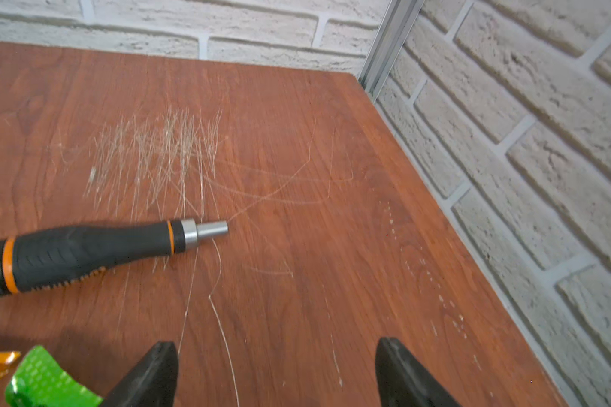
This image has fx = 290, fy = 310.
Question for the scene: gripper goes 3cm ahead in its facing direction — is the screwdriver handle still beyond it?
yes
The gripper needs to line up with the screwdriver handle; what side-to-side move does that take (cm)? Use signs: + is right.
-12.2
